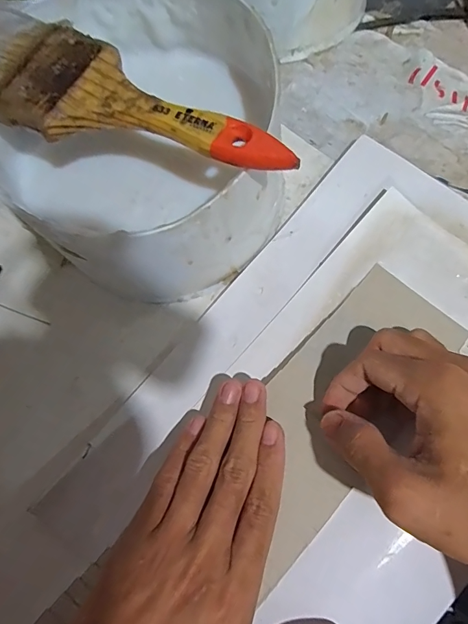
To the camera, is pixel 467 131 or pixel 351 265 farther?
pixel 467 131

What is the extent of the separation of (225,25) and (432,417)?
261mm

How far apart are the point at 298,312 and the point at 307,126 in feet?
0.513

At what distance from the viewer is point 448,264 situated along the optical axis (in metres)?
0.266

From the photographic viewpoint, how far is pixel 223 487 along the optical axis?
0.687 ft

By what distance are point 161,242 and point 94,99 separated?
0.260 ft

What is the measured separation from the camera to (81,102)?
0.725ft

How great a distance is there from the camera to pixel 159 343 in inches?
11.16

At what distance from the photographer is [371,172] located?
291 mm

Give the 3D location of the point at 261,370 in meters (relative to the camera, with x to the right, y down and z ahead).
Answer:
(0.019, 0.039, 0.264)

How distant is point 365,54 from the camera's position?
340 millimetres

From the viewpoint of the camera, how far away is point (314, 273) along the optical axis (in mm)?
281

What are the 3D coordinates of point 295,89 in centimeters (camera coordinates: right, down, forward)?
(5.1, -18.0, 33.6)

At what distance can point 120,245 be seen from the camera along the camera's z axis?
22.2cm

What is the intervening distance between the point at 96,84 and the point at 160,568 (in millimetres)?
246

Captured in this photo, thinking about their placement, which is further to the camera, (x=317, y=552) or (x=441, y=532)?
(x=317, y=552)

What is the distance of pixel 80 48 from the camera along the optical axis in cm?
23.6

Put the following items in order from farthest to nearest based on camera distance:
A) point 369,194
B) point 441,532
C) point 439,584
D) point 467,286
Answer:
1. point 369,194
2. point 467,286
3. point 439,584
4. point 441,532

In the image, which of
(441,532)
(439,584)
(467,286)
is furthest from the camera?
(467,286)

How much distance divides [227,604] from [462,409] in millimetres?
141

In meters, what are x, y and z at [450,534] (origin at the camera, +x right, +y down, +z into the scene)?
(0.088, 0.090, 0.152)

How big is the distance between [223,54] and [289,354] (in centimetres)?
20.5

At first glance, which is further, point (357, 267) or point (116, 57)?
point (357, 267)
